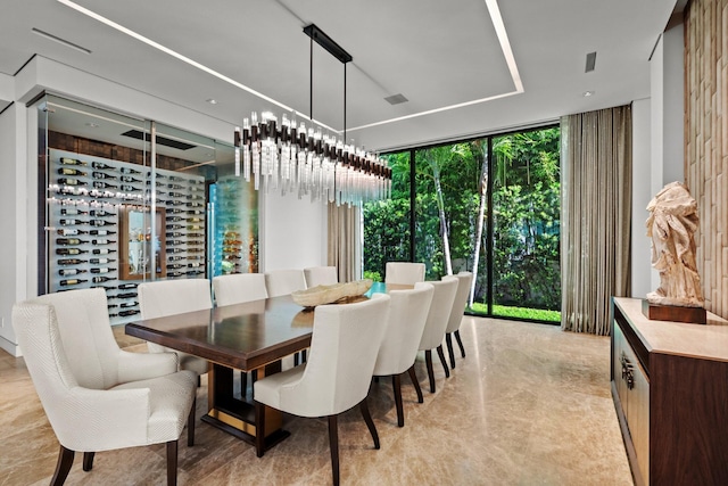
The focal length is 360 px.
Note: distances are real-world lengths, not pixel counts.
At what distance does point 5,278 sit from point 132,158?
182 centimetres

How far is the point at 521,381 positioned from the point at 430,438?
1.31 meters

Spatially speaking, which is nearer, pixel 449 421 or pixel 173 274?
pixel 449 421

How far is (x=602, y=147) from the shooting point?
4.53 m

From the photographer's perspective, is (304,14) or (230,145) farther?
(230,145)

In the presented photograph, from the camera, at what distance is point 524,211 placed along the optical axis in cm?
534

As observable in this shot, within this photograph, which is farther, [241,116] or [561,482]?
[241,116]

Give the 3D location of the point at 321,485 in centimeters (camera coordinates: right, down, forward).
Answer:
(-21, 120, 177)

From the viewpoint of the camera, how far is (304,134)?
293cm

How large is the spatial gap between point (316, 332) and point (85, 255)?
3.77 metres

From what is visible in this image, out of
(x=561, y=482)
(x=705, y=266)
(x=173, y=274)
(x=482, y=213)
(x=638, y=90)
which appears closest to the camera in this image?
(x=561, y=482)

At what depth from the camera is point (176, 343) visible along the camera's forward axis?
1864 mm

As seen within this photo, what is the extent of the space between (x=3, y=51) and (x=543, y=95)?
536 cm

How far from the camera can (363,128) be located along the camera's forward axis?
17.3ft

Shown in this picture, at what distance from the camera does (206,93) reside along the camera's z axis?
160 inches

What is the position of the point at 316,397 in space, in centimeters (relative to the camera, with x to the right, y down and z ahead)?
(-23, 74, 172)

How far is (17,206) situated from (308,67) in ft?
10.7

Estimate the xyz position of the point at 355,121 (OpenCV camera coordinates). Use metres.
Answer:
(-0.12, -1.69, 5.00)

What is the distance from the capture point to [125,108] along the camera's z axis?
3.97 metres

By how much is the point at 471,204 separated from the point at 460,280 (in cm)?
273

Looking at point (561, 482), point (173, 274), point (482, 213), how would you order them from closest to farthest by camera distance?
point (561, 482) < point (173, 274) < point (482, 213)

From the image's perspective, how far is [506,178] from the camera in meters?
5.46

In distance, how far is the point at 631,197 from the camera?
4.36 meters
